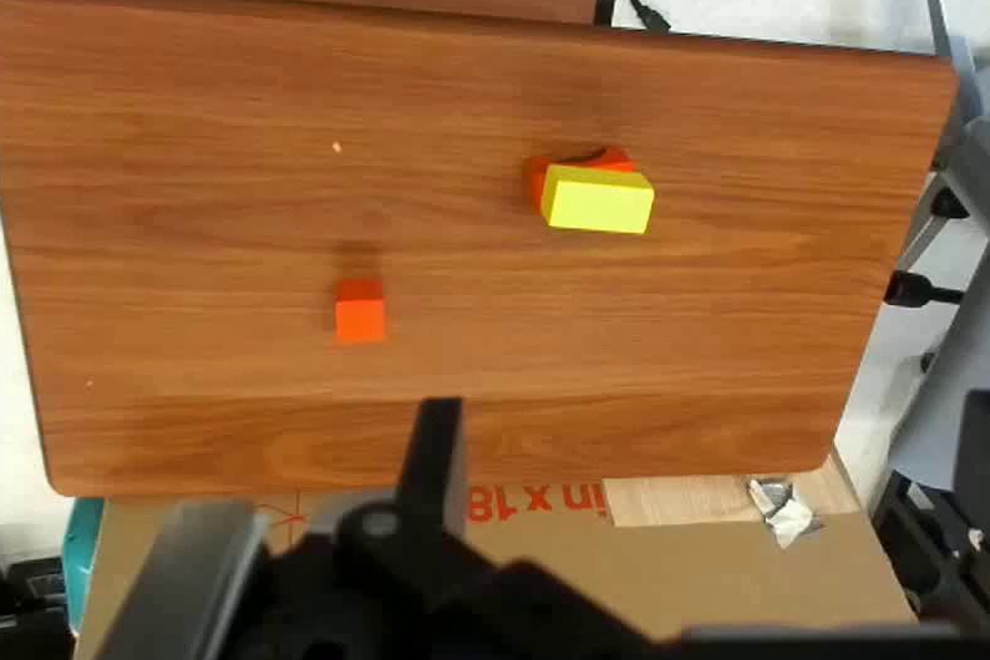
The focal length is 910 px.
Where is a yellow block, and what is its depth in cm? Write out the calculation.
Pixel: (597, 198)
Opposite edges: (543, 194), (652, 205)
Size in pixels = sqrt((652 - 543)^2 + (205 - 194)^2) = 110 px
Physical size: about 6.6 cm
Depth = focal length * physical size / size in pixels = 910 * 6.6 / 110 = 54.6 cm
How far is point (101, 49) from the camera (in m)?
0.492
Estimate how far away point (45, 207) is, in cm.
52.9
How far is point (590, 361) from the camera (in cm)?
66.4
